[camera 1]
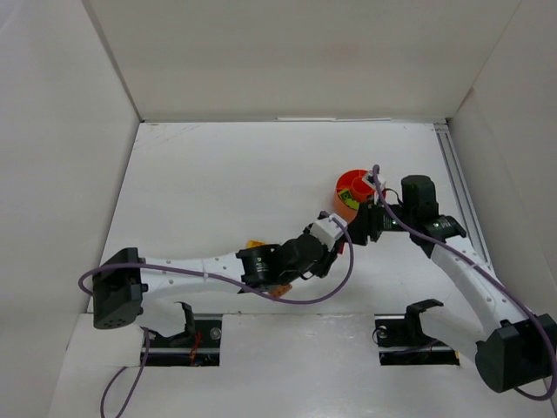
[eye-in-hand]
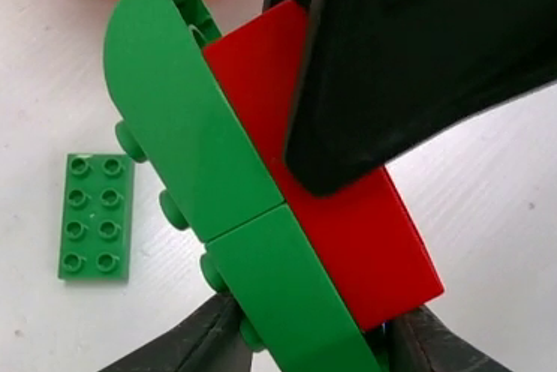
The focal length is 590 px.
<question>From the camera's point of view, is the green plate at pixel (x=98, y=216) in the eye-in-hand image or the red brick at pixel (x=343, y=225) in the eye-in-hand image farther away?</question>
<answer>The green plate.</answer>
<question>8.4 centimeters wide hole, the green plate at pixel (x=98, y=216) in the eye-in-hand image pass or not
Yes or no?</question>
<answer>Yes.</answer>
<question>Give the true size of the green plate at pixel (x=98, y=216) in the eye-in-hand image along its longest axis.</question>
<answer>~6.5 centimeters.</answer>
